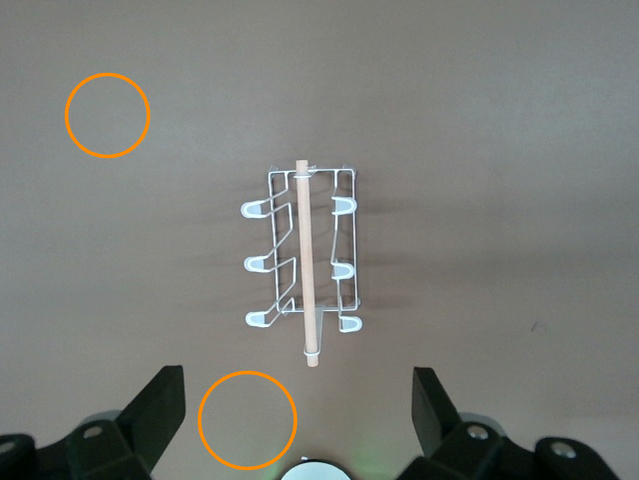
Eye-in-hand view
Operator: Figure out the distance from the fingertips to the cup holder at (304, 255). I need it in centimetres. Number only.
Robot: 28.9
